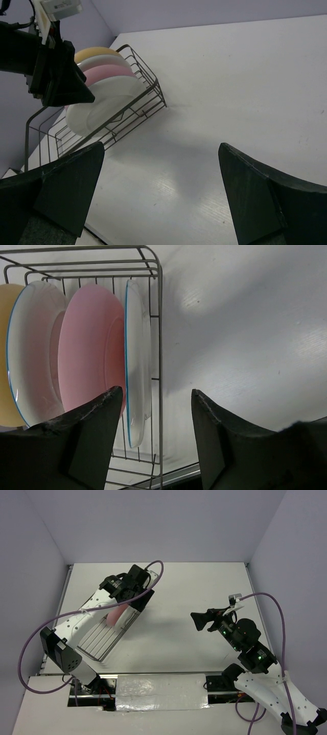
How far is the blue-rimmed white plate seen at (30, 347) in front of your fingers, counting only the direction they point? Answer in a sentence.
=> The forward distance from the fingertips along the approach axis to the blue-rimmed white plate seen at (30, 347) is 0.058 m.
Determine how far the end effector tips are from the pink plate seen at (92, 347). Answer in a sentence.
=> The straight-line distance between the gripper tips and the pink plate seen at (92, 347) is 0.080 m.
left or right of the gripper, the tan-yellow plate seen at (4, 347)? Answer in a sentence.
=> The tan-yellow plate seen at (4, 347) is positioned to the gripper's left.
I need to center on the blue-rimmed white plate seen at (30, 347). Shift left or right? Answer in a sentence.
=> With the gripper as reference, the blue-rimmed white plate seen at (30, 347) sits to the left.
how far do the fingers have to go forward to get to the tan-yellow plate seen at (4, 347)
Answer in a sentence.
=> Projected onto the approach axis, the distance from the fingertips to the tan-yellow plate seen at (4, 347) comes to 0.063 m.
